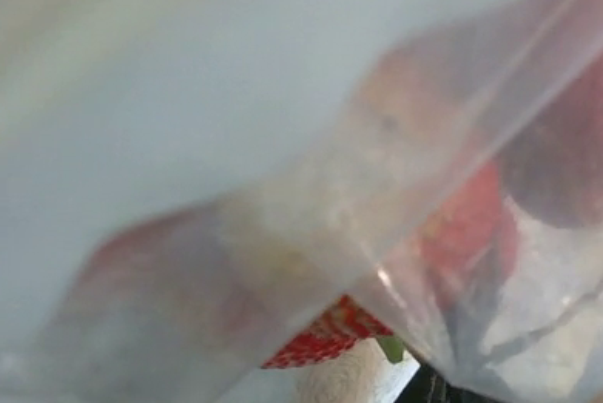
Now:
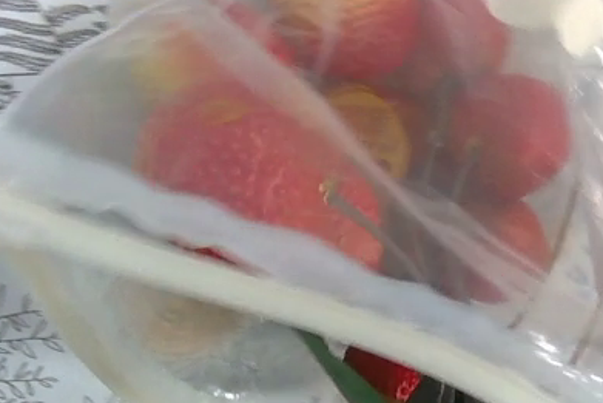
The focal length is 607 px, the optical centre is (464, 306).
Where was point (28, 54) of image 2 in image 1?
out of view
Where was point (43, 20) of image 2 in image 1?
out of view
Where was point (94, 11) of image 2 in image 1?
out of view
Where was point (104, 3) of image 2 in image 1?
out of view
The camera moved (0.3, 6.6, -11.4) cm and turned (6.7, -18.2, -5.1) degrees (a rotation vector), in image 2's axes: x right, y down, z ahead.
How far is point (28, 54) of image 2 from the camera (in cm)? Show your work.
In image 1: out of view, so can't triangulate
Depth ≈ 15.7 cm
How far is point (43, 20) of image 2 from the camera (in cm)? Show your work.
In image 1: out of view, so can't triangulate
Depth ≈ 15.7 cm
